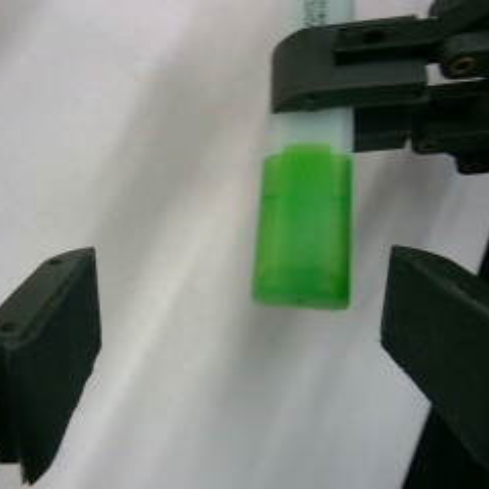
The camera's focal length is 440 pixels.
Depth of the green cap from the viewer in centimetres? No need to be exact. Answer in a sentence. It's 11 cm away.
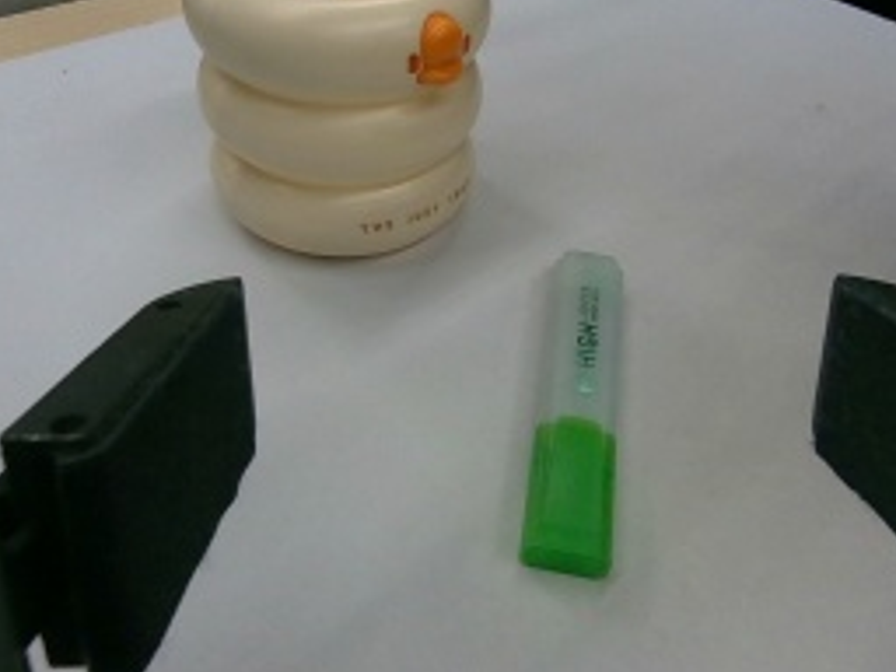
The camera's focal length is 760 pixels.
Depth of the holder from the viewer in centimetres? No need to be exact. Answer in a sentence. It's 23 cm away.
